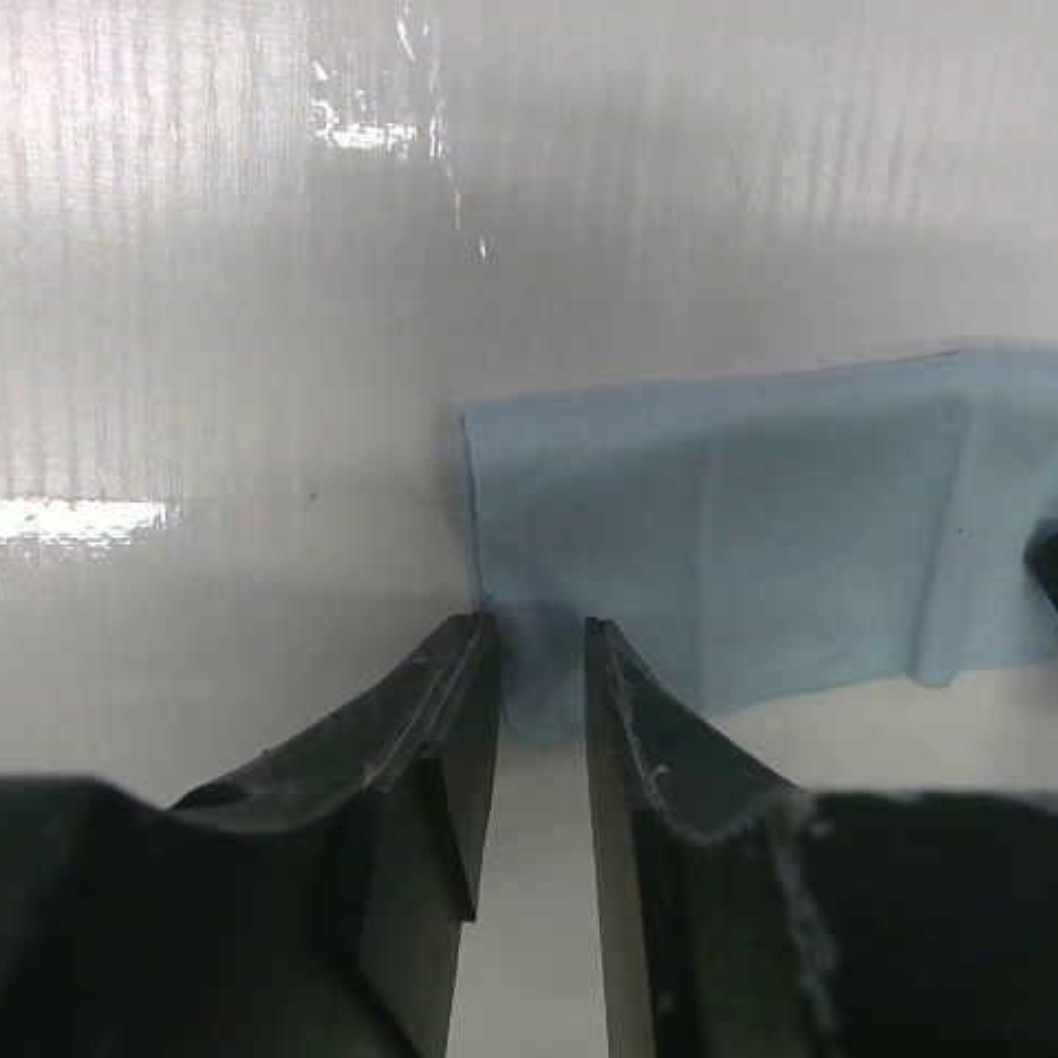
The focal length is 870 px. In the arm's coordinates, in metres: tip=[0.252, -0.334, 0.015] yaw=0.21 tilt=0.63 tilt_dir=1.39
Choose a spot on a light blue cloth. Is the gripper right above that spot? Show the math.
Light blue cloth: at (785, 534)
Going straight down, the gripper lands at: (530, 620)
Gap right in the picture ≈ 0.048 m
Gap up in the picture ≈ 0.013 m
Picture right, in the arm's axes = (cos(yaw), sin(yaw)) = (cos(0.21), sin(0.21)) = (0.978, 0.208)
Picture up, in the arm's axes = (-sin(yaw), cos(yaw)) = (-0.208, 0.978)
Move = gap right × picture right + gap up × picture up = 0.048 × (0.978, 0.208) + 0.013 × (-0.208, 0.978) = (0.044, 0.023) m
New position = tip + move = (0.252, -0.334) + (0.044, 0.023) = (0.296, -0.311) m
Distance to move = √(0.044² + 0.023²) = 0.050 m
Lined up (within 0.02 m)? 0.050 ≥ 0.02, so no
